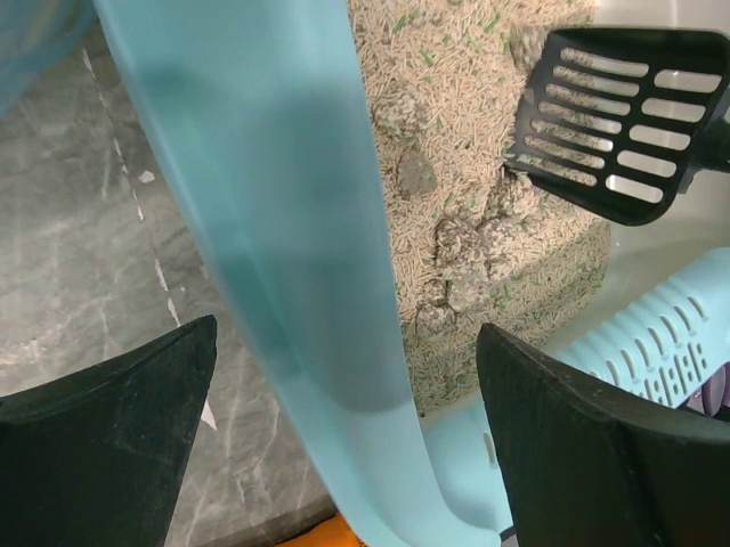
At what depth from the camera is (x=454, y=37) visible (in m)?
0.270

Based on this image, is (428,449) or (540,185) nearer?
(428,449)

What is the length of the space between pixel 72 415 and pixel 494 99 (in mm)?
292

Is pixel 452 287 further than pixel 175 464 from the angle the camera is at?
Yes

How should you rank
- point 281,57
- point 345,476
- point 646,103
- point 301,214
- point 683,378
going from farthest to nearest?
point 683,378 > point 646,103 > point 345,476 > point 301,214 > point 281,57

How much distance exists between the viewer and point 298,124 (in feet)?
0.346

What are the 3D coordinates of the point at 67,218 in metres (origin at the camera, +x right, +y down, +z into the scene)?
(-0.144, -0.028, 0.215)

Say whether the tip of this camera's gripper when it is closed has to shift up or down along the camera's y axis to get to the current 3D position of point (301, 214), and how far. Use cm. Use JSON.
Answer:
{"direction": "up", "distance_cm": 3.4}

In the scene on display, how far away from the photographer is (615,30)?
259 mm

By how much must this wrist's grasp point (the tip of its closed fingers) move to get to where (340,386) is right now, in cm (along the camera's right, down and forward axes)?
(-0.2, 1.9, 0.1)

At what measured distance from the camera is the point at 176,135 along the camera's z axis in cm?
14.1

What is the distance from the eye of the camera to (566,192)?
0.287 meters

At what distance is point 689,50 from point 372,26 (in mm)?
167

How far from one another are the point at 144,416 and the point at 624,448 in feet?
0.314

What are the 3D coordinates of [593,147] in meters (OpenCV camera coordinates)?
(0.142, -0.079, 0.273)

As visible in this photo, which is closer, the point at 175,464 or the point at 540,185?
the point at 175,464

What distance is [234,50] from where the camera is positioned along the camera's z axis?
0.108m

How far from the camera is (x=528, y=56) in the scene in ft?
0.970

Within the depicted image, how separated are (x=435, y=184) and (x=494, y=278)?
87mm

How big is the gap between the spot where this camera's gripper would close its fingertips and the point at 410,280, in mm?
149

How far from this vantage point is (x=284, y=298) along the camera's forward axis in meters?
0.144

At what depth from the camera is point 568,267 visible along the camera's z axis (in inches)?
14.07

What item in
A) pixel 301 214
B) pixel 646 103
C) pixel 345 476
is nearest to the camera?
pixel 301 214

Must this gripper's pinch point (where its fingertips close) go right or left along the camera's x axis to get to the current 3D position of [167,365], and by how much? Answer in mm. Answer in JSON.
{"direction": "left", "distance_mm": 44}

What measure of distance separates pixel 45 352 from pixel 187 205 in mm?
140

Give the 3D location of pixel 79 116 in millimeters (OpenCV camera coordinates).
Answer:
(-133, -75, 207)

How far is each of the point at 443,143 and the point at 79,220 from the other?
209mm
